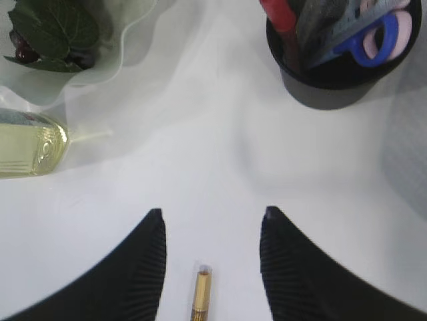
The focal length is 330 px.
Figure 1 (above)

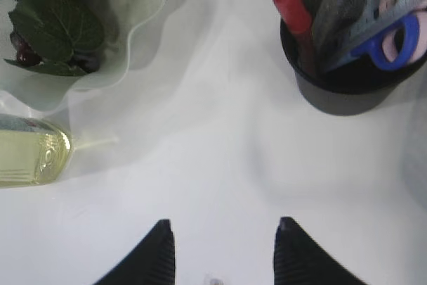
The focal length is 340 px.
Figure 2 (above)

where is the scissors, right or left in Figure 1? Right.
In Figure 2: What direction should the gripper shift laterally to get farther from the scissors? Left.
